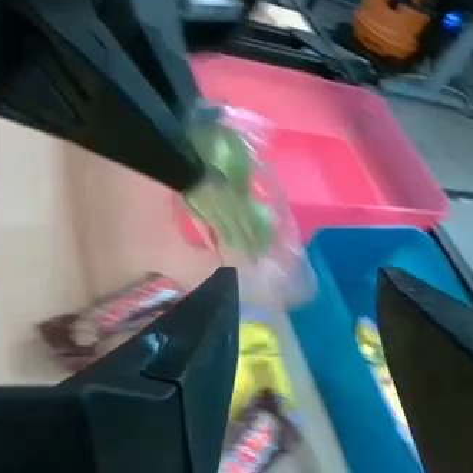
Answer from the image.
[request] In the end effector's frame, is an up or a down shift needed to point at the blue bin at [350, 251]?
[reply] Down
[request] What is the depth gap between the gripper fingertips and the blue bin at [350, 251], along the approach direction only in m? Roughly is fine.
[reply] Approximately 0.25 m
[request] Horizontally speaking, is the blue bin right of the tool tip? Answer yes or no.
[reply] Yes
